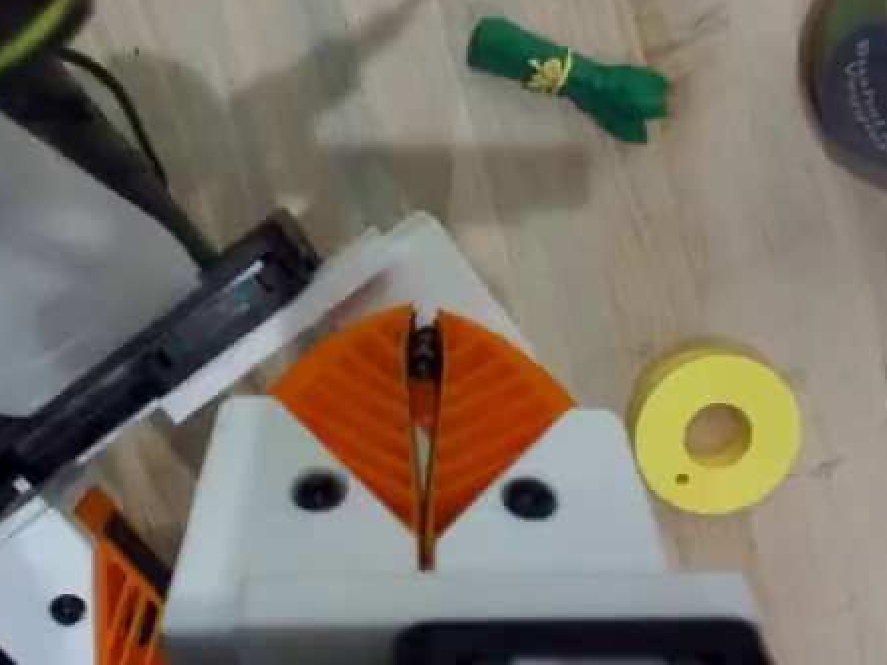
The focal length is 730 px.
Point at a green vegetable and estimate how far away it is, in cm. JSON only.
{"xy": [572, 74], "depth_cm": 34.2}
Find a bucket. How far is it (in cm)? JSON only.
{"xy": [880, 98], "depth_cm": 30.7}
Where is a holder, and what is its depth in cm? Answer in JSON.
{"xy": [356, 278], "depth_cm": 18.4}
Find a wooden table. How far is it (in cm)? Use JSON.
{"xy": [790, 249], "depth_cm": 38.3}
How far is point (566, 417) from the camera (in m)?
0.139
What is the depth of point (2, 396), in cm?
15.8
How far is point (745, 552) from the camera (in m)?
0.412
